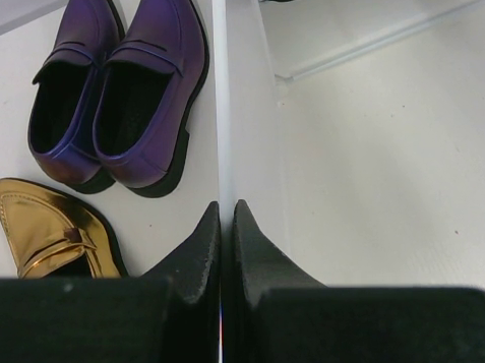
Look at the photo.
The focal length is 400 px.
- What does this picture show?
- A gripper's dark jaws are near a white panel, with a pair of purple loafers and a gold shoe on a pale surface to the left.
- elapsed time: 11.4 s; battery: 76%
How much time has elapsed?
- 11.4 s
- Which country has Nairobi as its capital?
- Kenya
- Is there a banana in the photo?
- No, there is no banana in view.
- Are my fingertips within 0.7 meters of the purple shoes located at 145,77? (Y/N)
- Y
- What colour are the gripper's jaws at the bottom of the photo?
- Black
